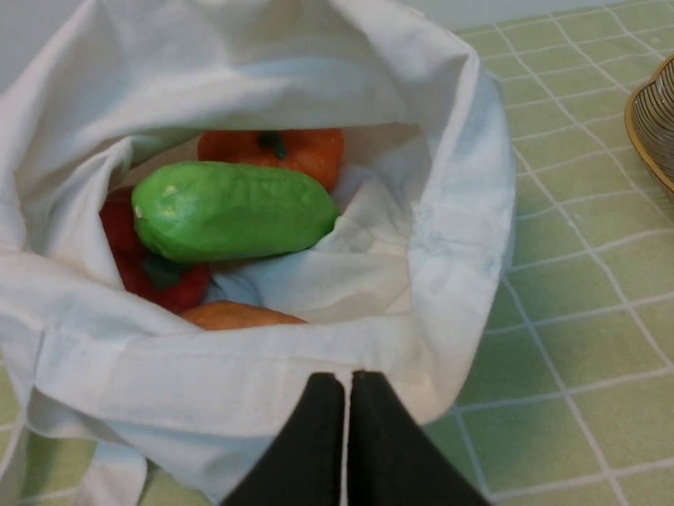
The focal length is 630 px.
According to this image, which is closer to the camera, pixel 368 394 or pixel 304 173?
pixel 368 394

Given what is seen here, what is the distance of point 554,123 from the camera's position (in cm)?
42.5

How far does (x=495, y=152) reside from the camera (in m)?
0.194

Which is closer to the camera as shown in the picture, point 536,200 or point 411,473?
point 411,473

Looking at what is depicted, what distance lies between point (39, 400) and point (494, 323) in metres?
0.198

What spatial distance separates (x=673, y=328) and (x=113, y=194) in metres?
0.256

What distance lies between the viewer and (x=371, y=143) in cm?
33.9

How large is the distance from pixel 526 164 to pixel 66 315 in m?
0.284

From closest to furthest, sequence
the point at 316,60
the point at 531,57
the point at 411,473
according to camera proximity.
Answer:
1. the point at 411,473
2. the point at 316,60
3. the point at 531,57

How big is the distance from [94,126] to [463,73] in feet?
0.499

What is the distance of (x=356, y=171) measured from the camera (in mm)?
351

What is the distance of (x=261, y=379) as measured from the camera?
19.0 cm

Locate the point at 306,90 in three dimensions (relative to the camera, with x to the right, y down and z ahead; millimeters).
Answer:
(-13, -69, 270)

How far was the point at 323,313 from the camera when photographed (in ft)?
0.993

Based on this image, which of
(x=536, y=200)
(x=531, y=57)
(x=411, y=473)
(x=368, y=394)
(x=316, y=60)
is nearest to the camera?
(x=411, y=473)

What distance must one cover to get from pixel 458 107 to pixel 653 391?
157 mm

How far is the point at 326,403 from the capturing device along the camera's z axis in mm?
100

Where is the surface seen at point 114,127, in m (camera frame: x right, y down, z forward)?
(-0.092, -0.052, 0.262)

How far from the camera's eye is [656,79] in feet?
1.245

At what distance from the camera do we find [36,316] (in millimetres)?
215

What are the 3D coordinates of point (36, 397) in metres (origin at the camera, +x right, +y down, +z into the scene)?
(-0.109, 0.052, 0.230)

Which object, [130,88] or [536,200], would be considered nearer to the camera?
[130,88]

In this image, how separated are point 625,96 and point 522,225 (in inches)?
6.46
